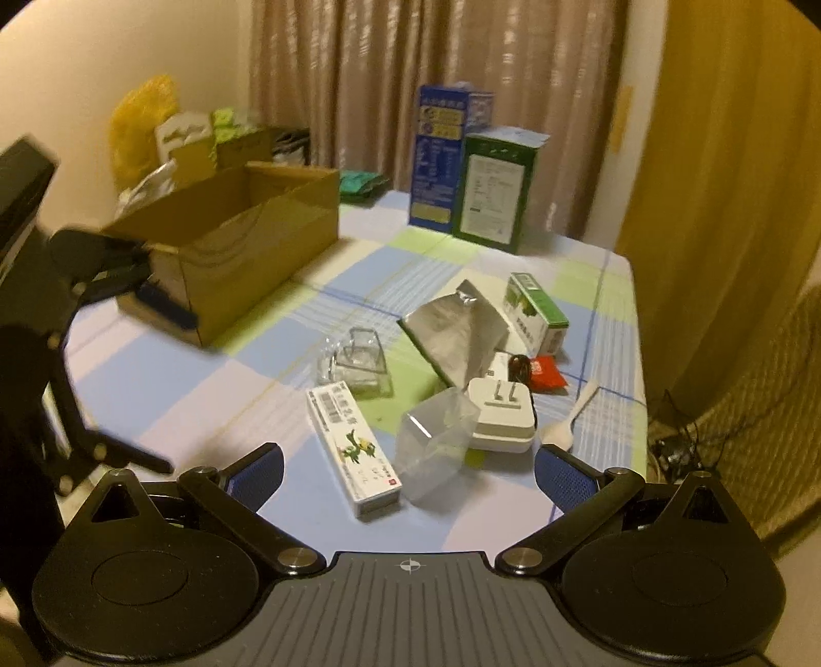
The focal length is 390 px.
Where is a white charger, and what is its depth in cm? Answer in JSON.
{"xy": [501, 416], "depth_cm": 30.9}
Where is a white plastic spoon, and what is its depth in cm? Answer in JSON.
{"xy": [570, 416], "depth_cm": 38.2}
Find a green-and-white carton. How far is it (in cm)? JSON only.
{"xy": [536, 313], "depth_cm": 43.8}
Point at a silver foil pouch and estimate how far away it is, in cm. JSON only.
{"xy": [457, 329], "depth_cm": 36.2}
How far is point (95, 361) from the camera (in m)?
0.385
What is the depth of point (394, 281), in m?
0.564
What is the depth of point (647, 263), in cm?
71.3
